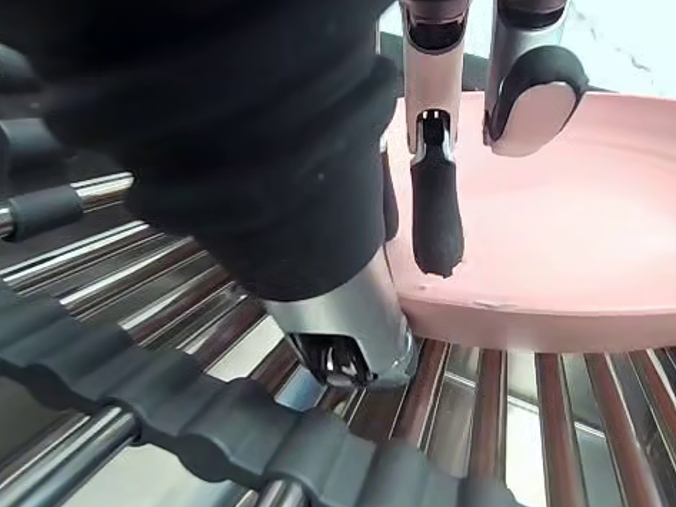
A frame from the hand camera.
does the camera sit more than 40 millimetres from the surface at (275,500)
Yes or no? Yes
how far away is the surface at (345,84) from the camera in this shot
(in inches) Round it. 2 inches
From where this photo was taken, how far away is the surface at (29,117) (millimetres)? 119 millimetres
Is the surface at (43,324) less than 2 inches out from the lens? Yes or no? No
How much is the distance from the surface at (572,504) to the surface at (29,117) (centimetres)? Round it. 15 centimetres
